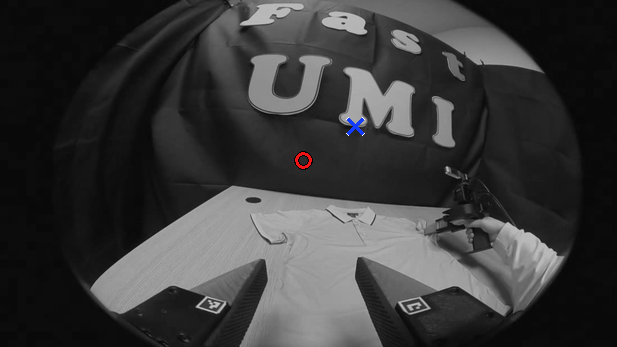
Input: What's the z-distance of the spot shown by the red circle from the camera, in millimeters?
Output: That's 679 millimeters.
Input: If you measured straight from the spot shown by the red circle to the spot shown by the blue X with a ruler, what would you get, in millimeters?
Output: Roughly 250 millimeters.
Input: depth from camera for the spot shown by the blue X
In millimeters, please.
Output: The depth is 655 millimeters.
